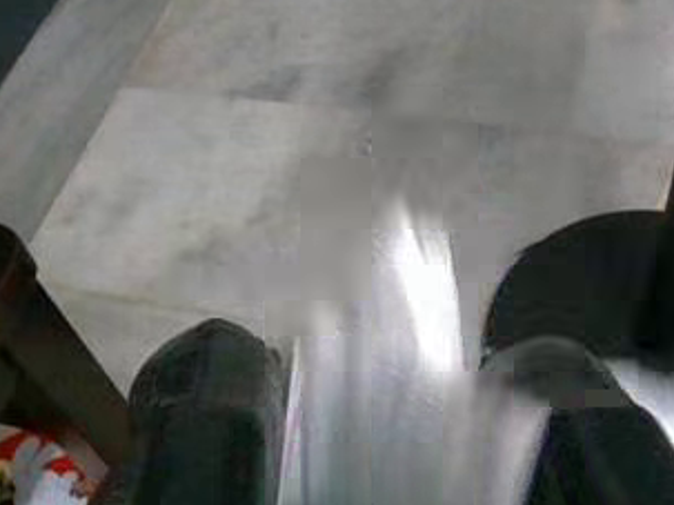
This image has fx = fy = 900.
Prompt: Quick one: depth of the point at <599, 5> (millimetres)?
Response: 1043

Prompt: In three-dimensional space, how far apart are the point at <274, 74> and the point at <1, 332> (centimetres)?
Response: 68.4

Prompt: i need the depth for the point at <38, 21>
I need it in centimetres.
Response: 114.2

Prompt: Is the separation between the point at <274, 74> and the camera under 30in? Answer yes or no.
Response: No

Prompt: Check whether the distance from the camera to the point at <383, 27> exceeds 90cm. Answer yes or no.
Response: Yes

